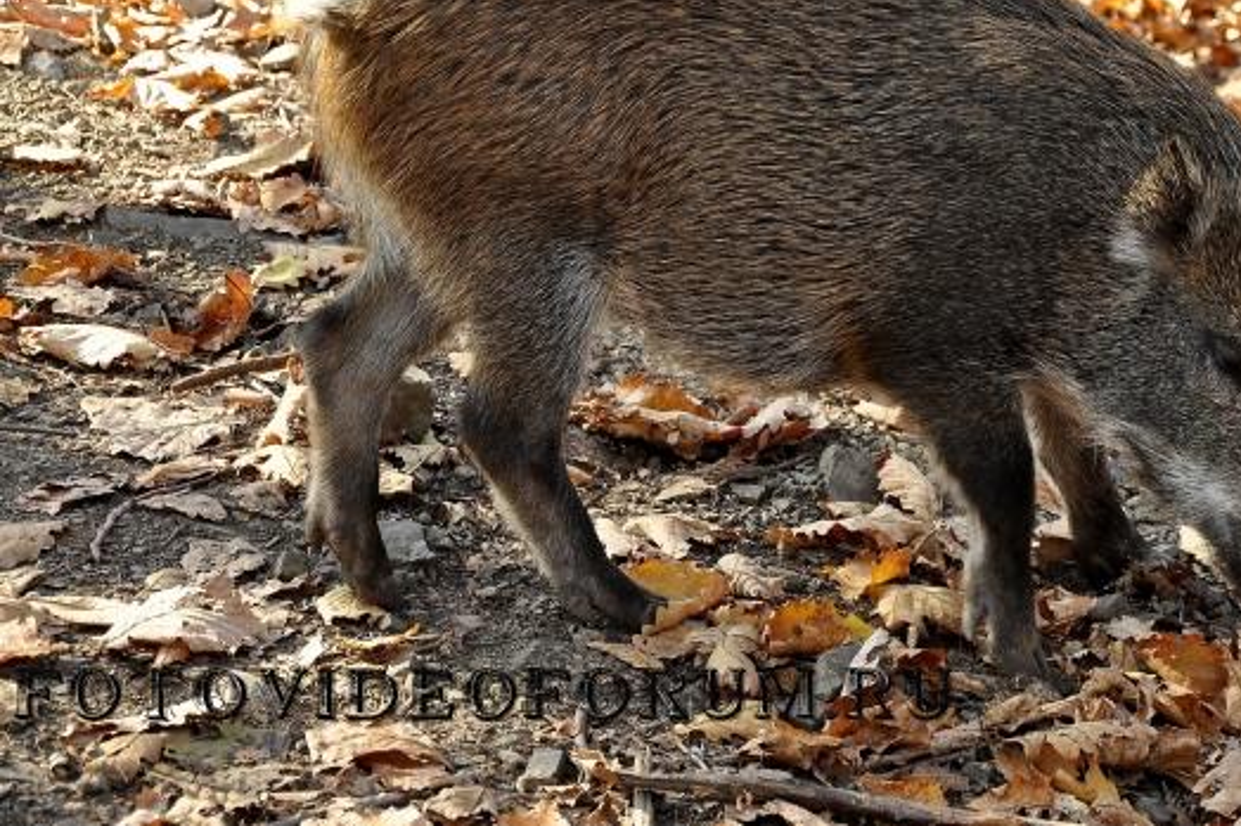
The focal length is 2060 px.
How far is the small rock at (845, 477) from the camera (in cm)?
480.1
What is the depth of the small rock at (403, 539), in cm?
427.0
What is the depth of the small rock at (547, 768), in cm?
343.0
